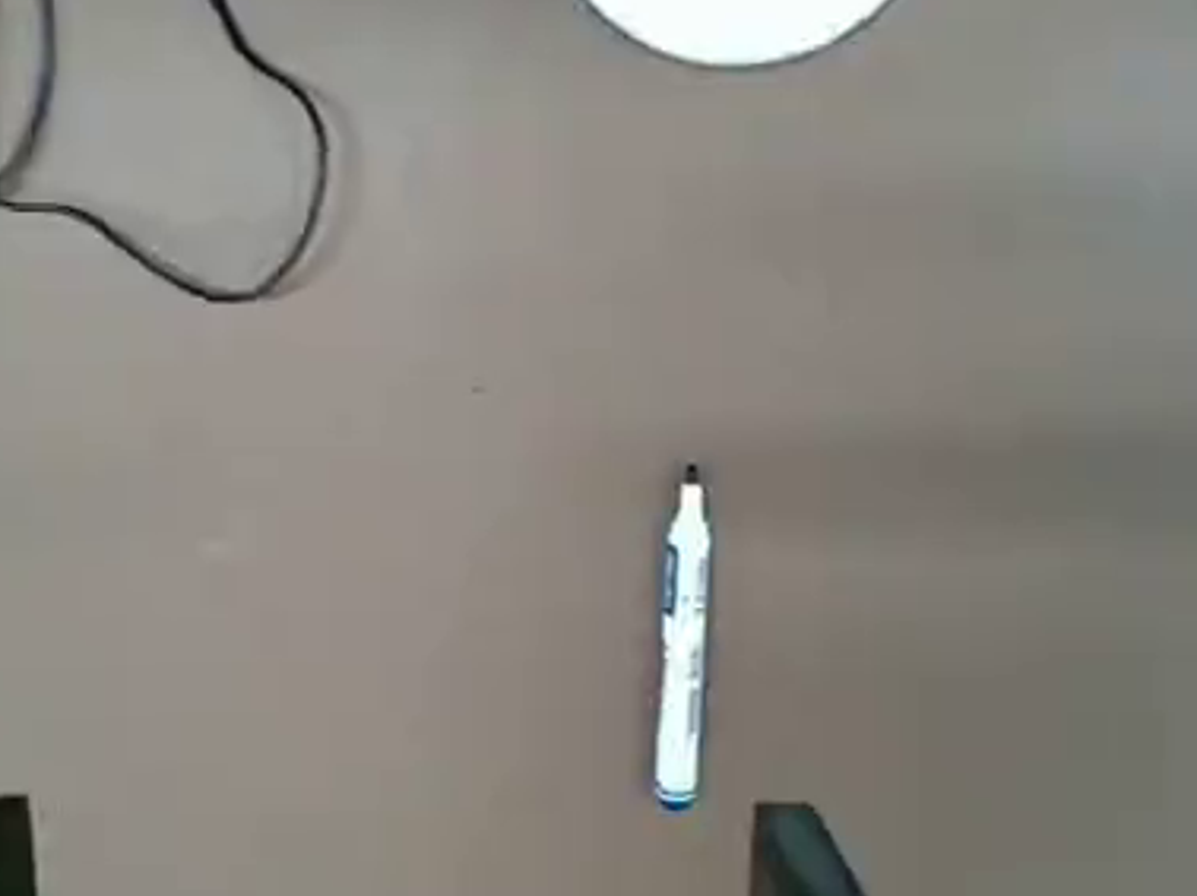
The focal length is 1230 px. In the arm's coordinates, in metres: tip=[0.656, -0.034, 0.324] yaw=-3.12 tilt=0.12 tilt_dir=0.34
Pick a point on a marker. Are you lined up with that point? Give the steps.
Marker: pixel (679, 644)
Where the gripper would land: (549, 420)
Offset right in the picture ~ 0.051 m
Offset up in the picture ~ -0.085 m
Picture right, in the arm's axes = (cos(yaw), sin(yaw)) = (cos(-3.12), sin(-3.12)) = (-1.000, -0.022)
Picture up, in the arm's axes = (-sin(yaw), cos(yaw)) = (0.022, -1.000)
Move = offset right * picture right + offset up * picture up = 0.051 * (-1.000, -0.022) + (-0.085) * (0.022, -1.000) = (-0.053, 0.084) m
Target = tip + move = (0.656, -0.034) + (-0.053, 0.084) = (0.603, 0.050) m
Distance to move = sqrt((-0.053)**2 + 0.084**2) = 0.099 m
Lined up (within 0.02 m)? 0.099 >= 0.02, so no
